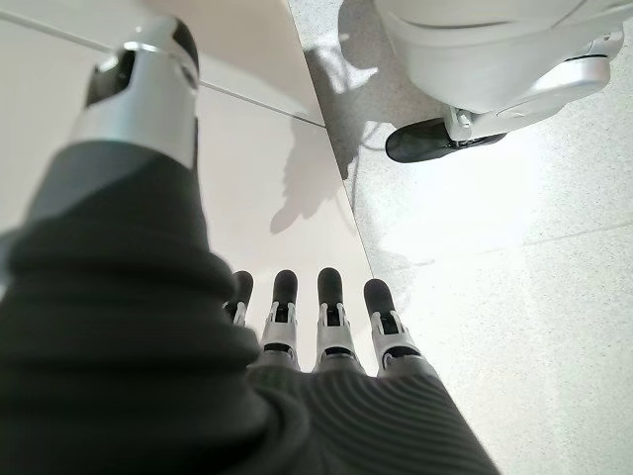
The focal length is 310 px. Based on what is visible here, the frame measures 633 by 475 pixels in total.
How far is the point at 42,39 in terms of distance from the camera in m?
0.124

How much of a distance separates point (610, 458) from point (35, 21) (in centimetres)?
96.8

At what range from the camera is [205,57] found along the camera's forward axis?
22.9 cm

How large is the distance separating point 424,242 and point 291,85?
39.2 cm

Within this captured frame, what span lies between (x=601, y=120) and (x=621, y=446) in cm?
58.2

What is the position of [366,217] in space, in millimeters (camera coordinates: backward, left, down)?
(-637, -146, -5)

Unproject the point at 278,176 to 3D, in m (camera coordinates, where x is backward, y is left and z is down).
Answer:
(-0.295, 0.016, -0.041)

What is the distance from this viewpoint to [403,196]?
0.604 meters

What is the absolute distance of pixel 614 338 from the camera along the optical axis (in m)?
0.538

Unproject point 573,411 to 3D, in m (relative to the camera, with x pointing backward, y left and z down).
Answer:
(-0.583, -0.507, 0.350)

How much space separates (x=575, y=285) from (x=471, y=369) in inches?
9.45

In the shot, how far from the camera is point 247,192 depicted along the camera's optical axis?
23.6 centimetres

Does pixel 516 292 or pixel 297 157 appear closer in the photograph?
pixel 297 157

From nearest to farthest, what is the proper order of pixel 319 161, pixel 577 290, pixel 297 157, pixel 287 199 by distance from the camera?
pixel 287 199, pixel 297 157, pixel 319 161, pixel 577 290

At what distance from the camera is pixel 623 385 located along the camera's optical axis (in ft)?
1.797

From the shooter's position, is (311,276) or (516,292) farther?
(516,292)

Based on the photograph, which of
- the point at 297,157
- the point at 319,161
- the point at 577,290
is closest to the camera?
the point at 297,157

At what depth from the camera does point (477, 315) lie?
23.74 inches

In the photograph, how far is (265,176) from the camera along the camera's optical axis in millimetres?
270

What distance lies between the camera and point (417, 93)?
55.9 cm

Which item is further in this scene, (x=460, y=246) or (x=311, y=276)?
(x=460, y=246)

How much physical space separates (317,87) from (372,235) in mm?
314

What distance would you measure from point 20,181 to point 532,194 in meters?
0.650
